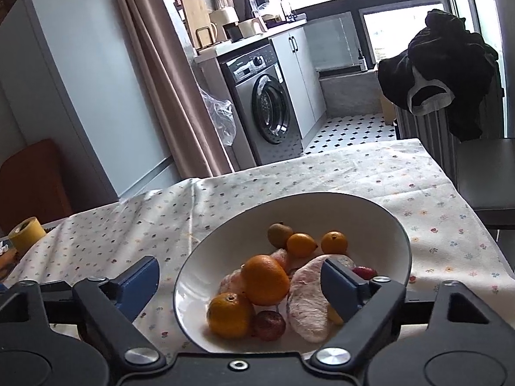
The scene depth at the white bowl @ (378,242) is 0.27 m.
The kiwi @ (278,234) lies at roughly 0.33 m from the camera.
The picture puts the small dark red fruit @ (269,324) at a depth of 0.23 m.
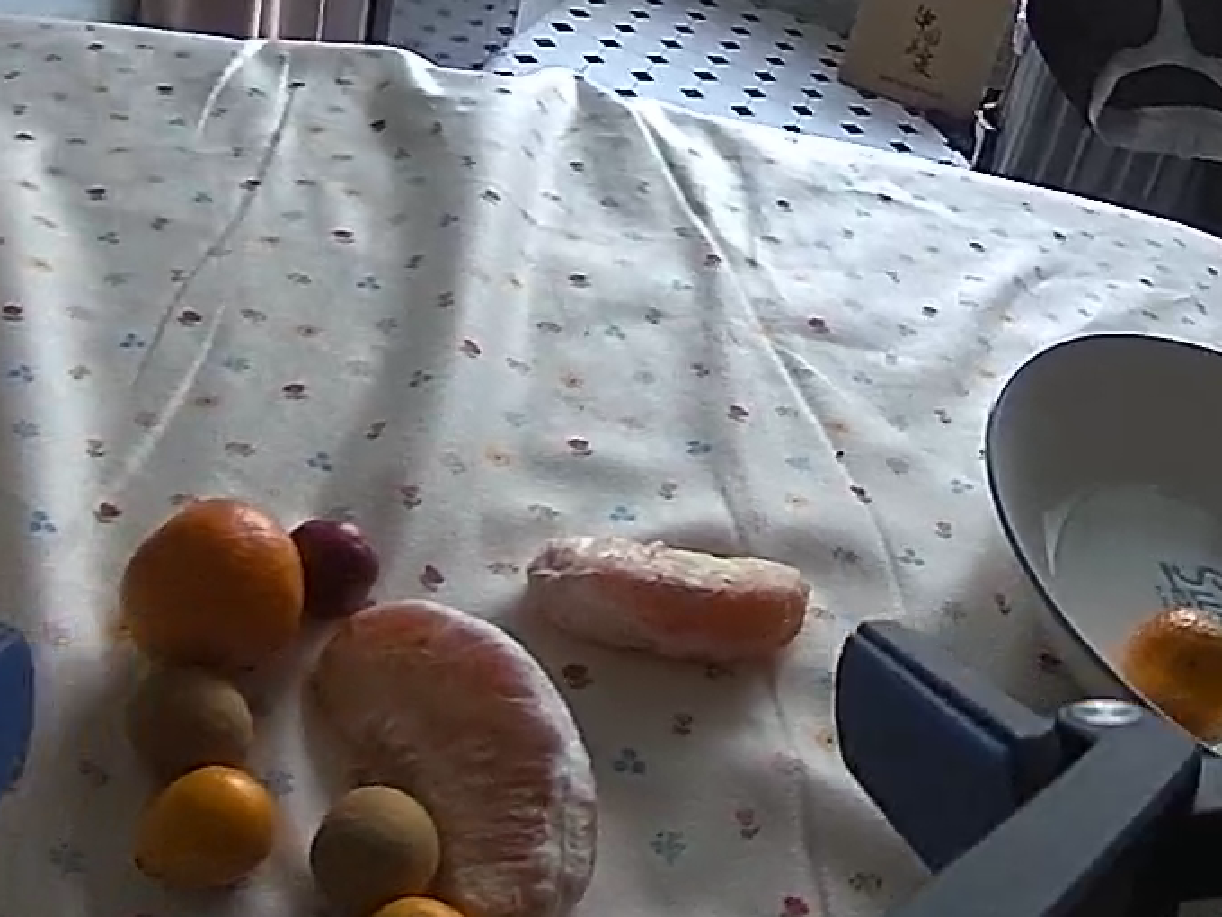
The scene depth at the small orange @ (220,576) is 0.29 m.
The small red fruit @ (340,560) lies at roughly 0.32 m from the camera.
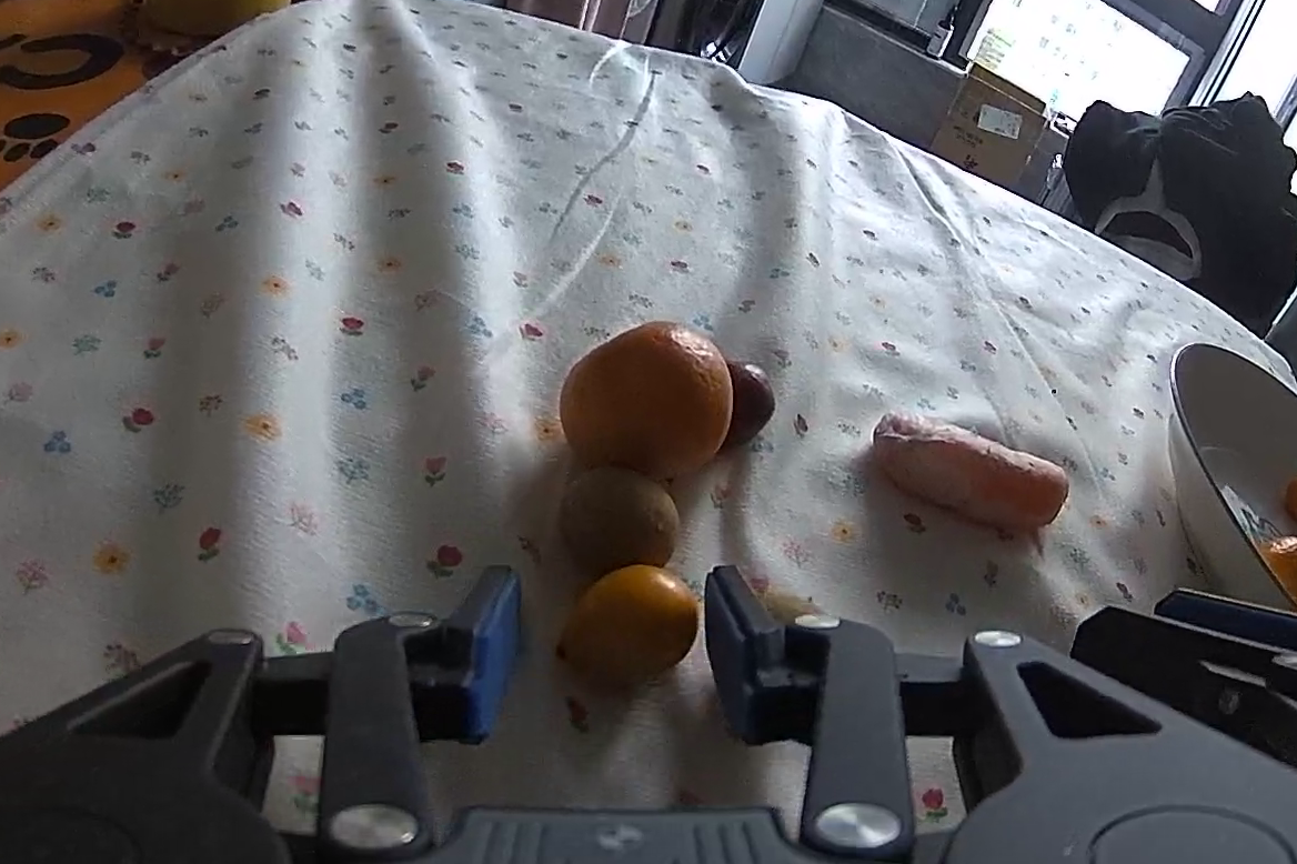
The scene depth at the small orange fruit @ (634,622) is 0.16 m.
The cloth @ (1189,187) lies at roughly 1.00 m from the camera.
